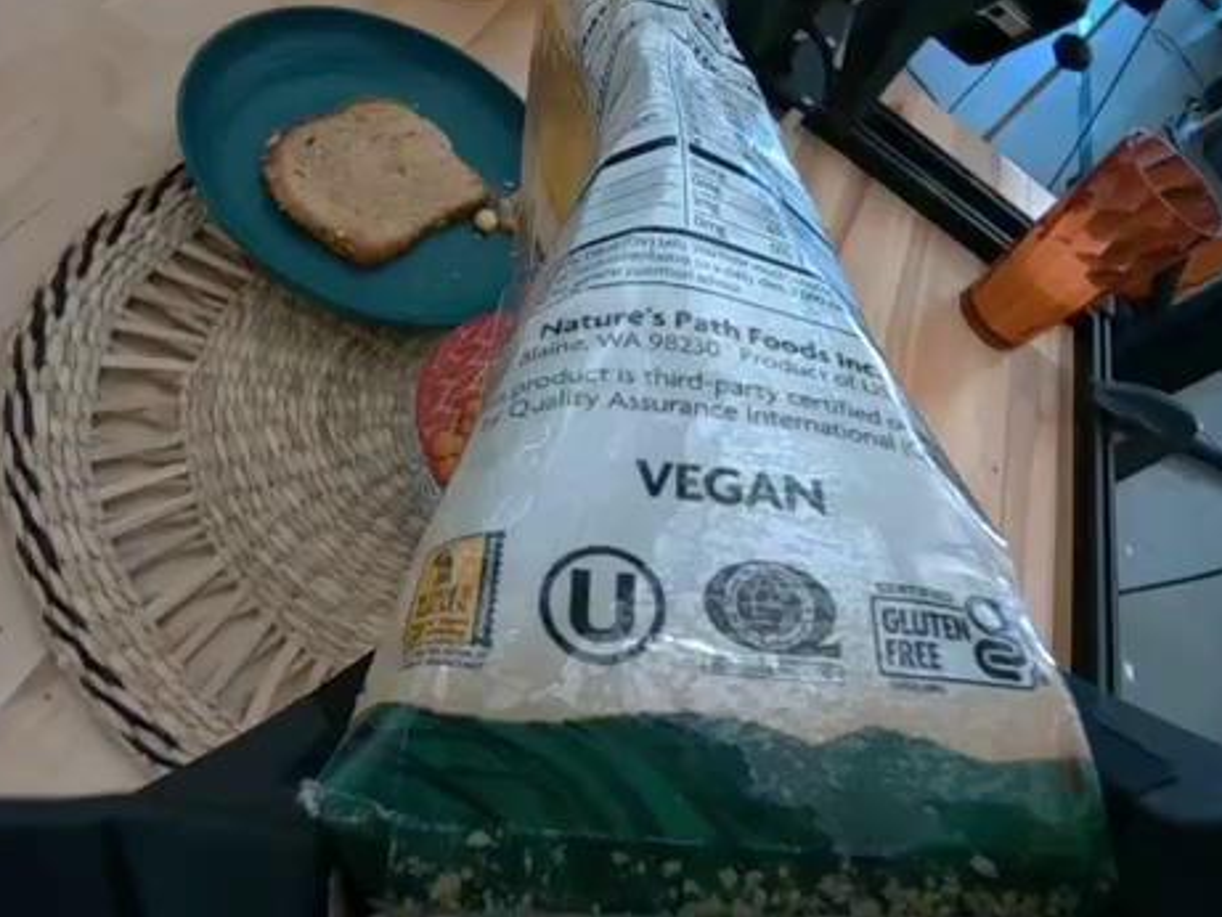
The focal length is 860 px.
The distance from the camera to the cup at (1135,215) is 56.7 cm.
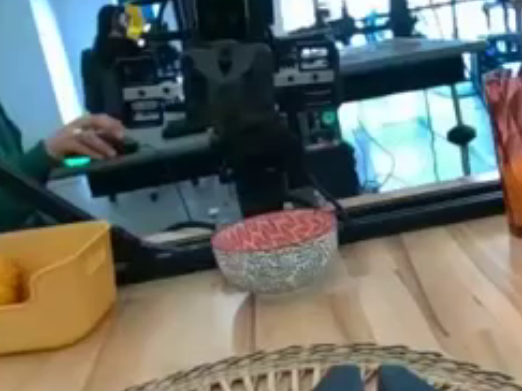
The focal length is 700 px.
The distance from the camera to the bowl at (273,252) is 59.1 cm.
